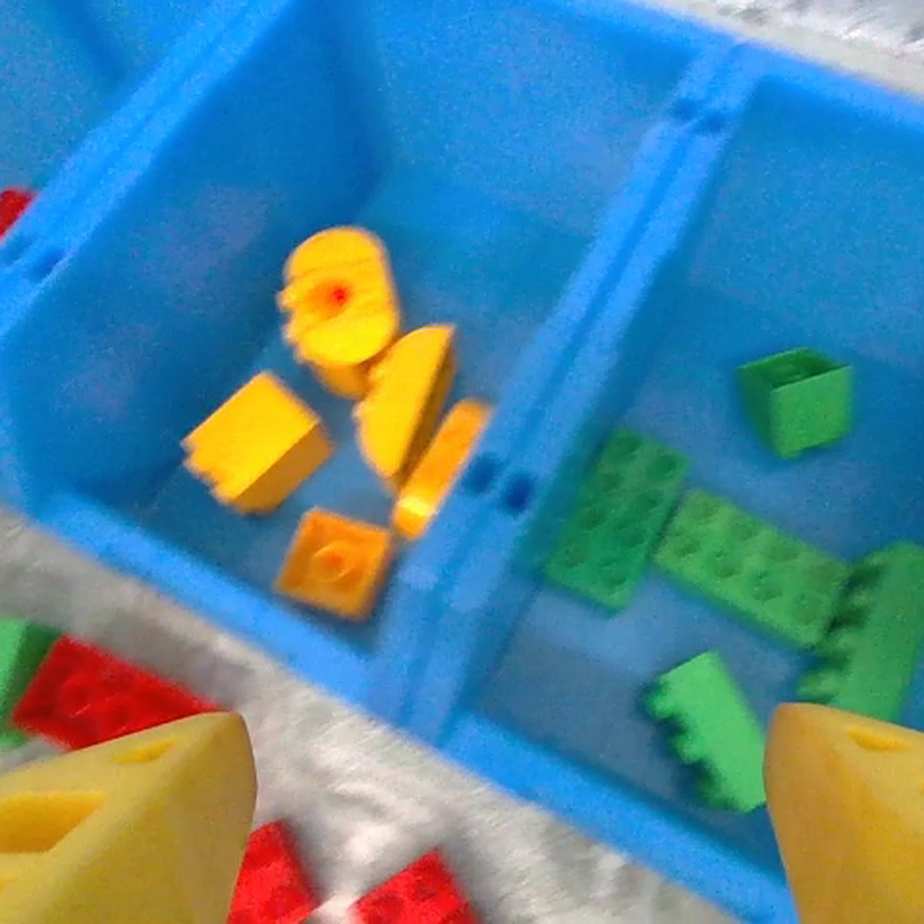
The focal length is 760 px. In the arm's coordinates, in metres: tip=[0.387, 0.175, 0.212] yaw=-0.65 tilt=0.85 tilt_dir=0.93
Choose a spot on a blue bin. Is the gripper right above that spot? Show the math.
Blue bin: at (529, 365)
Going straight down, the gripper lands at: (515, 772)
Error right in the picture: about 0.006 m
Error up in the picture: about 0.098 m
Picture right, in the arm's axes = (cos(yaw), sin(yaw)) = (cos(-0.65), sin(-0.65)) = (0.796, -0.605)
Picture up, in the arm's axes = (-sin(yaw), cos(yaw)) = (0.605, 0.796)
Move = error right * picture right + error up * picture up = 0.006 * (0.796, -0.605) + 0.098 * (0.605, 0.796) = (0.064, 0.074) m
Goal = tip + move = (0.387, 0.175) + (0.064, 0.074) = (0.451, 0.249) m
Length of the move = sqrt(0.064^2 + 0.074^2) = 0.098 m
Lined up (within 0.02 m)? 0.098 >= 0.02, so no
